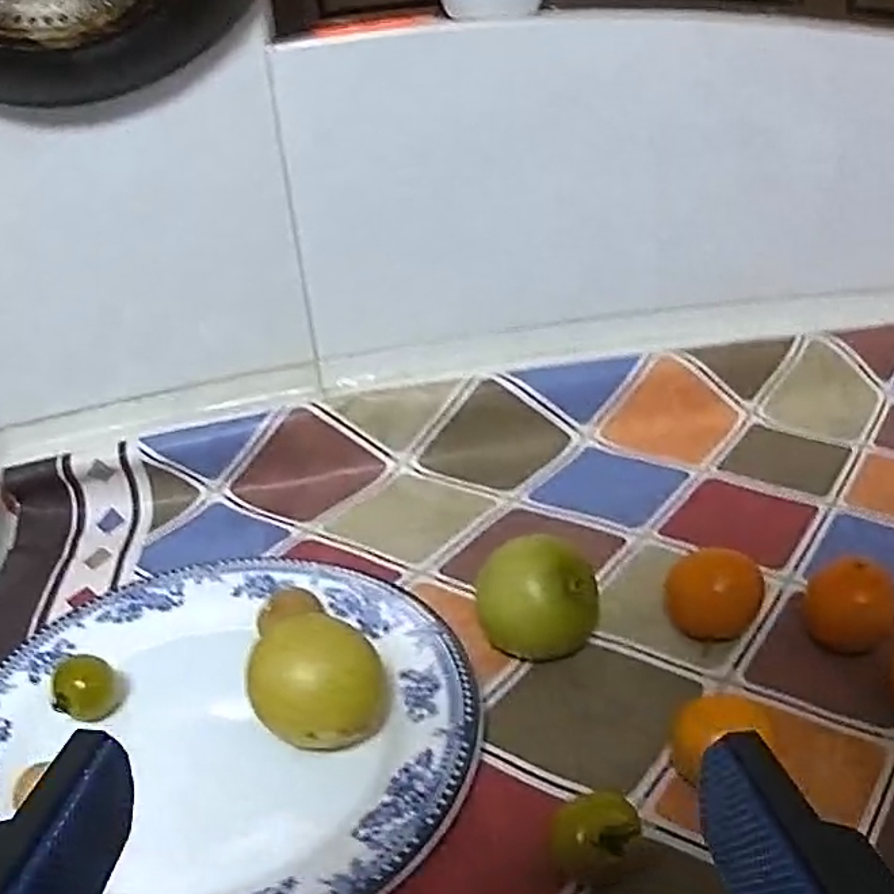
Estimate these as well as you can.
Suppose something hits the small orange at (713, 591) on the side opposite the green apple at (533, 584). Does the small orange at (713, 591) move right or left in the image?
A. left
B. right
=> A
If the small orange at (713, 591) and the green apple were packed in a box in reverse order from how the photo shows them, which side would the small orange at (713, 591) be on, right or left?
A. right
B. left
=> B
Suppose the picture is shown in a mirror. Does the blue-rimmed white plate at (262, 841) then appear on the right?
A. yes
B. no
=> A
